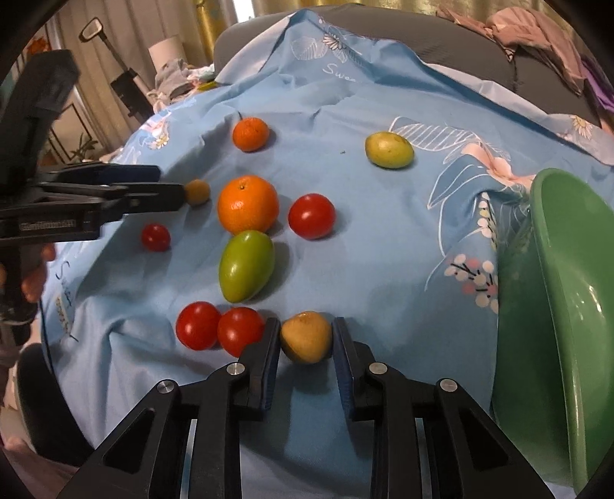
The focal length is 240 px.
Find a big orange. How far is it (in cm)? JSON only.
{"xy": [248, 204], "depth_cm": 15.0}
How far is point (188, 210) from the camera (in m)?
0.207
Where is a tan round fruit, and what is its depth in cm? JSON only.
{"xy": [306, 337], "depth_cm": 10.7}
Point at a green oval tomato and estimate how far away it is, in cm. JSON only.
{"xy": [246, 266], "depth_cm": 13.1}
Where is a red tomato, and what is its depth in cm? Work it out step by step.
Position in the image: (312, 216)
Endpoints: (304, 239), (319, 194)
Span in the image = √((319 - 304)² + (239 - 194)²) = 47 px
True span ≈ 3.2 cm
Depth = focal length × true span / span in the image = 240 × 3.2 / 47 = 16.3 cm
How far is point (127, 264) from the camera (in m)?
0.170
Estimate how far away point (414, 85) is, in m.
0.339
